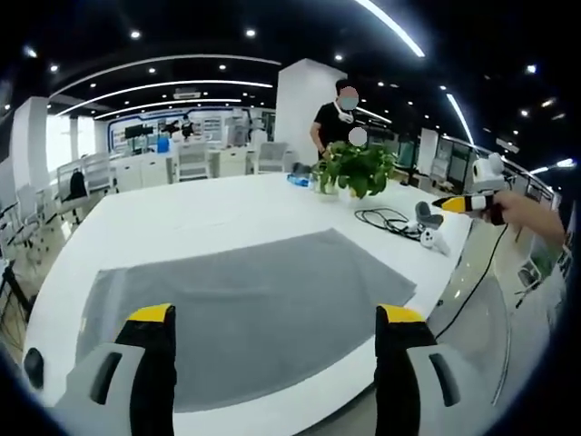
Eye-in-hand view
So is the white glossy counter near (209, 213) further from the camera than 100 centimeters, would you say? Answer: no
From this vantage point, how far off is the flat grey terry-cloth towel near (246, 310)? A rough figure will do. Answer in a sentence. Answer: The flat grey terry-cloth towel near (246, 310) lies at roughly 31 centimeters from the camera.
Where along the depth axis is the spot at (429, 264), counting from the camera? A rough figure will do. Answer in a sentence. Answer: The distance from the camera to the spot at (429, 264) is 45 centimeters.
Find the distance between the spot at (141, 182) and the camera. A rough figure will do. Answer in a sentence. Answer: The range from the camera to the spot at (141, 182) is 211 centimeters.
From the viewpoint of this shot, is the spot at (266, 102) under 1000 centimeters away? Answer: yes
